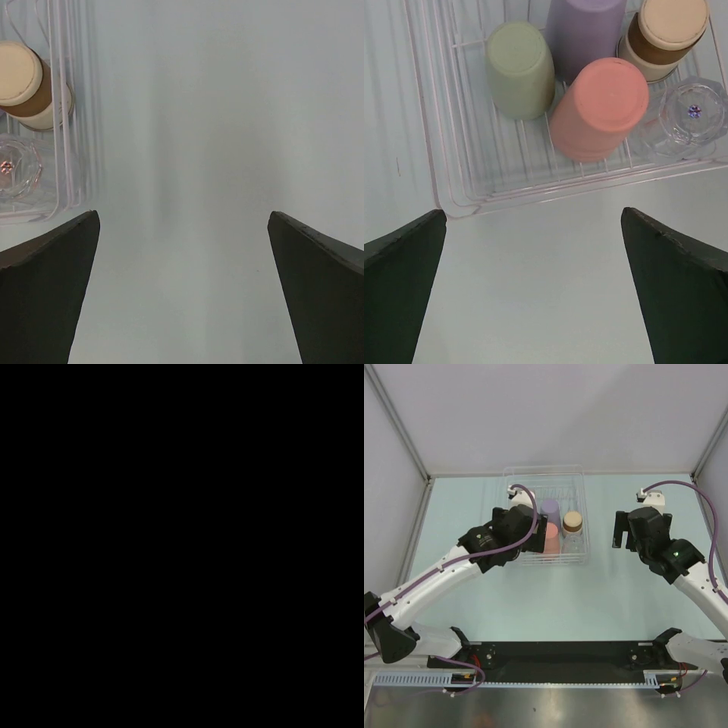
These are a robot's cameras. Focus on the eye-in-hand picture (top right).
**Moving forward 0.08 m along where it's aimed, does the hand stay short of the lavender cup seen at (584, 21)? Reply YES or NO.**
YES

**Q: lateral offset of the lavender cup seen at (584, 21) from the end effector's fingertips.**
1.7 in to the right

